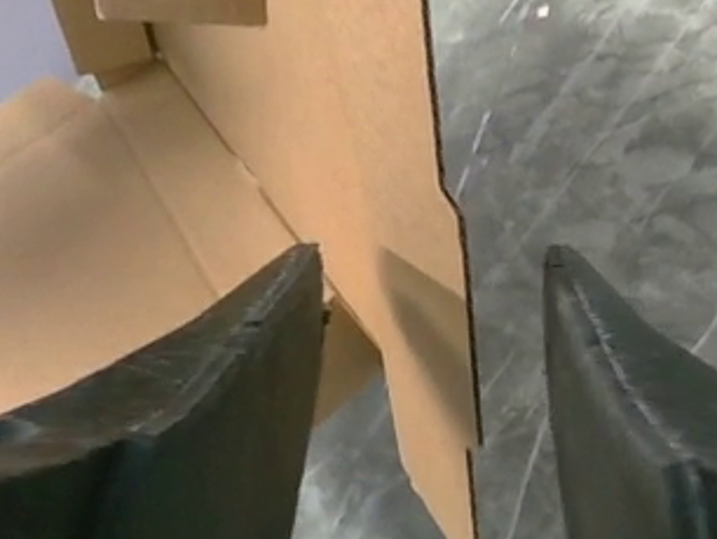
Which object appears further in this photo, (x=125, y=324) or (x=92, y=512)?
(x=125, y=324)

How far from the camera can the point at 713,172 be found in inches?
10.27

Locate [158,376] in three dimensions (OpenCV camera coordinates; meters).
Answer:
(-0.020, 0.010, 0.096)

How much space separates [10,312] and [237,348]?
0.215 meters

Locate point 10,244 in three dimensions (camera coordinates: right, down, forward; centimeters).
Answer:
(-11.3, -0.9, 31.7)

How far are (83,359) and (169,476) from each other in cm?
20.3

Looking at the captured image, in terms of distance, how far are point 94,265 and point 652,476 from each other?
0.822ft

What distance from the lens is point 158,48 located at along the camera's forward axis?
1.152 ft

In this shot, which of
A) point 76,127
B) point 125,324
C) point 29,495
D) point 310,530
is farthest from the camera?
point 310,530

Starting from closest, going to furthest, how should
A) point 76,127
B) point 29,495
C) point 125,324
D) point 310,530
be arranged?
point 29,495 → point 125,324 → point 76,127 → point 310,530

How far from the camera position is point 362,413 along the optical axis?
0.363 metres

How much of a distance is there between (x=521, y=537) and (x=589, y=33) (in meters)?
0.170

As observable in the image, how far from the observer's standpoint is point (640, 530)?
0.230 ft

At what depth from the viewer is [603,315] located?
111mm

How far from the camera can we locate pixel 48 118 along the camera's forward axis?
1.169 feet

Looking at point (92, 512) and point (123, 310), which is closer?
point (92, 512)

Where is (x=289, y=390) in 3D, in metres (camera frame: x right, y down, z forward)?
(-0.009, 0.016, 0.127)

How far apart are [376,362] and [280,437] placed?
0.116 metres

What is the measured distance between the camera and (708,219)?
25.9 centimetres

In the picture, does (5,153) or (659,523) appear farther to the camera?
(5,153)

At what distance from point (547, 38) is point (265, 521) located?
25.7 cm

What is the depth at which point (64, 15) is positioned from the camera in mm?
338

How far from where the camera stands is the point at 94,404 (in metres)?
0.089
